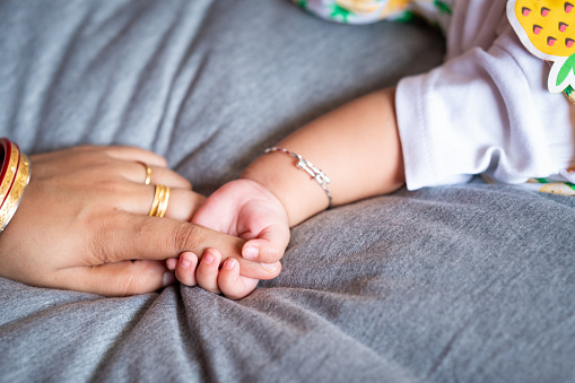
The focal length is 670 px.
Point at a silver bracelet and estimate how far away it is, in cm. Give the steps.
Position in the image: (307, 170)
Opposite edges: (275, 146), (331, 198)
Span in pixels = sqrt((331 - 275)**2 + (198 - 146)**2) = 76 px
Real span ~ 3.8 cm
Distance = focal length * real span / span in pixels = 670 * 3.8 / 76 = 33.5 cm
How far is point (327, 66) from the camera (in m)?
0.408
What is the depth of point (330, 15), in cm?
41.8
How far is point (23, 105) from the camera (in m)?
0.401
